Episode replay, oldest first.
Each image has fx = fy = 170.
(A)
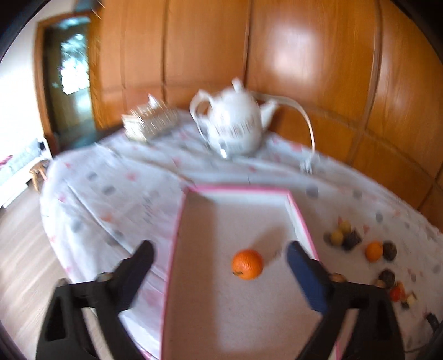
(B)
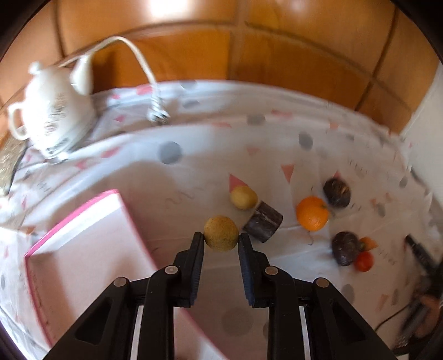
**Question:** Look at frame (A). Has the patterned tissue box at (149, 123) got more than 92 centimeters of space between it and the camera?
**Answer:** No.

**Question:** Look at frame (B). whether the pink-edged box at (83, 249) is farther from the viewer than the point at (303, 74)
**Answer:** No.

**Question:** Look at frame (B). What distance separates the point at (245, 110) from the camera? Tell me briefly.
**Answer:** I'd estimate 27.6 centimeters.

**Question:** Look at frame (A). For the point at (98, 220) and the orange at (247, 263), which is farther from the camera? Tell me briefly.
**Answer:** Farther: the point at (98, 220)

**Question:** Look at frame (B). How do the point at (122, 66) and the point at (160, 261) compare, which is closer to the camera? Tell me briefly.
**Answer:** The point at (160, 261) is the nearer one.

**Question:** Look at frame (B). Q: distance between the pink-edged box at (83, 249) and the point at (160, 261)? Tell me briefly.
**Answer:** ~9.9 centimeters

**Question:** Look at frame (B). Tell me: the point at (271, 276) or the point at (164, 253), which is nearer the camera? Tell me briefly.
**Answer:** That would be the point at (271, 276).

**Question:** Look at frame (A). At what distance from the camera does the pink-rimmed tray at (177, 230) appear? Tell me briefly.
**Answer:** 21.9 centimeters.

